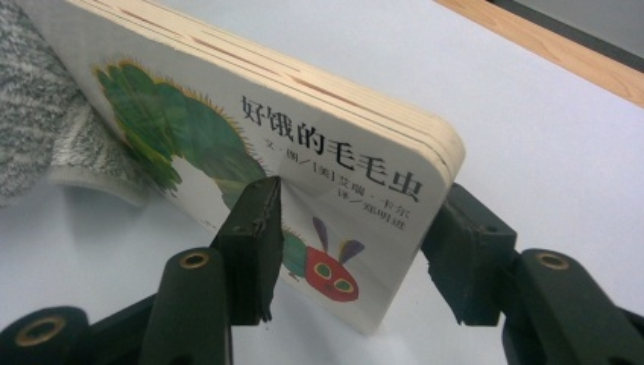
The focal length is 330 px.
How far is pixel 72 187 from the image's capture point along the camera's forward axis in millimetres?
220

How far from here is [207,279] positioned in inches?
2.42

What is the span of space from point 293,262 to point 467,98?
20.8 centimetres

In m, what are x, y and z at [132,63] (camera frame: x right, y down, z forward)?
(-0.059, -0.037, 0.103)

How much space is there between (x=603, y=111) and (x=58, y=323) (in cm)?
35.0

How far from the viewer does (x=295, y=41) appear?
0.33 m

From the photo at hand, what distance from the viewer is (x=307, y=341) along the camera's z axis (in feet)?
0.53

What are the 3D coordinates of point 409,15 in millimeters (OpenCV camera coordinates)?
(96, -182, 360)

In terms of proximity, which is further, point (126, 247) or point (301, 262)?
point (126, 247)

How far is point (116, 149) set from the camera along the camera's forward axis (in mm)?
187

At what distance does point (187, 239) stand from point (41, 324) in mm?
145

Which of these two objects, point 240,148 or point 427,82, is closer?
point 240,148

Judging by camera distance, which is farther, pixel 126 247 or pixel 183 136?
pixel 126 247

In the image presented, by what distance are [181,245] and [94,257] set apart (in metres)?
0.05

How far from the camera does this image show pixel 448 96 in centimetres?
27.3

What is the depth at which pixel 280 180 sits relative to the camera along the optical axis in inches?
3.70

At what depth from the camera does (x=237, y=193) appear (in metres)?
0.13
